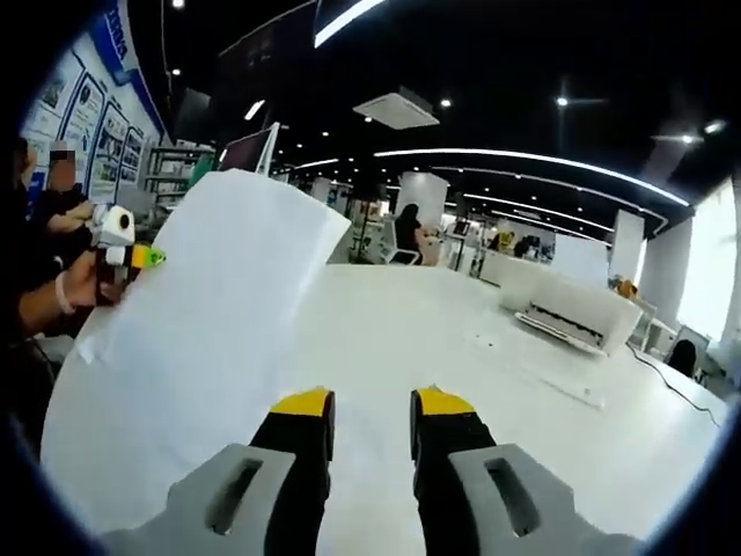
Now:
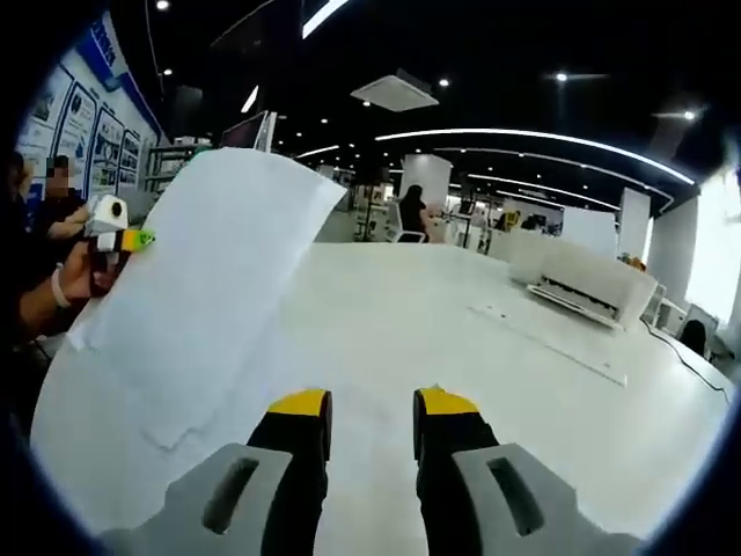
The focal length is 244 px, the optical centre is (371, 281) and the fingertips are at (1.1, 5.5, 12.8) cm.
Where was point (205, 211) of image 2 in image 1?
[216, 236]
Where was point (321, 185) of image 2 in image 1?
[327, 222]
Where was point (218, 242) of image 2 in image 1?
[229, 269]
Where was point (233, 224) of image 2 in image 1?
[244, 252]
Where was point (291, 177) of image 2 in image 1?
[297, 208]
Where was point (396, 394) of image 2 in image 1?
[391, 414]
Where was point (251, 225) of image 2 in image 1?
[263, 255]
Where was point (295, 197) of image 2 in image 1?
[301, 228]
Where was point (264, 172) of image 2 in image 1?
[272, 200]
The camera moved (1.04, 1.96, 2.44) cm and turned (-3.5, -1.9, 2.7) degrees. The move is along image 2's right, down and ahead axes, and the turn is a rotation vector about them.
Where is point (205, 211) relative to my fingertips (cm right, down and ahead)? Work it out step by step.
In image 1: (216, 236)
Lens distortion: too large to triangulate
Depth: about 22.5 cm
Right of the camera: about -19.1 cm
Down from the camera: about -8.1 cm
Offset = (right, down, depth) - fingertips = (-19.1, -8.1, 22.5) - (1.1, 5.5, 12.8) = (-20.2, -13.6, 9.7) cm
Between the fingers? no
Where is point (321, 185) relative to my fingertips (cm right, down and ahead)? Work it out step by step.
In image 1: (327, 222)
Lens distortion: too large to triangulate
Depth: about 25.5 cm
Right of the camera: about -5.6 cm
Down from the camera: about -10.7 cm
Offset = (right, down, depth) - fingertips = (-5.6, -10.7, 25.5) - (1.1, 5.5, 12.8) = (-6.7, -16.2, 12.7) cm
Between the fingers? no
